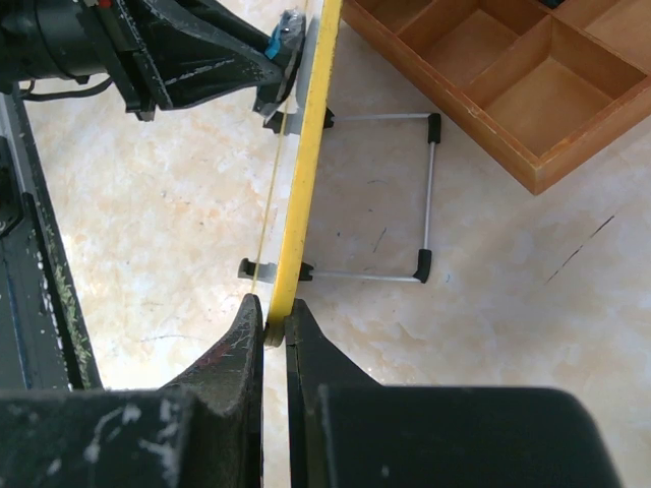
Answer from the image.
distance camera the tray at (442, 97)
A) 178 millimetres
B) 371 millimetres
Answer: B)
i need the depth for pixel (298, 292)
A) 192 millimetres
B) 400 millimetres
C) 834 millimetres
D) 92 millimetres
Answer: B)
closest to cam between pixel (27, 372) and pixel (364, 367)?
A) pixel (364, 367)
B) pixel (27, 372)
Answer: A)
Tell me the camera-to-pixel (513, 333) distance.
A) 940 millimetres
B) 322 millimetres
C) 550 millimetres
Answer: B)
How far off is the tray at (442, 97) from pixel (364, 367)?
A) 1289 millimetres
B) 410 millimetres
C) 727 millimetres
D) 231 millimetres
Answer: D)
